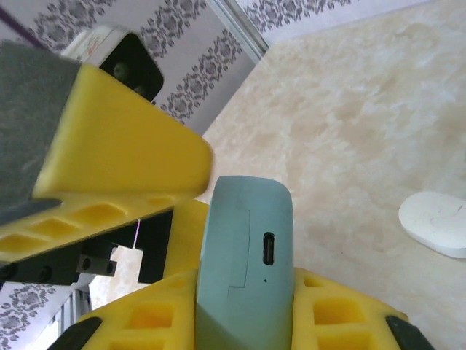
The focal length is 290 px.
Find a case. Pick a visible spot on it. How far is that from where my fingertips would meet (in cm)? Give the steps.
Where the fingertips would meet: at (235, 286), depth ≈ 9.3 cm
Case: at (245, 248), depth ≈ 7.8 cm
Ahead = object depth − fingertip depth = 7.8 − 9.3 = -1.5 cm
Right of the fingertips ≈ 0.3 cm
Down from the fingertips ≈ -1.6 cm
Straight-line distance = √(ahead² + right² + down²) = √((-1.5)² + 0.3² + (-1.6)²) = 2.2 cm
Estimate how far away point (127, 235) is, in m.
0.164
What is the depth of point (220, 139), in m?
0.594
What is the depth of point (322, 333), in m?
0.063
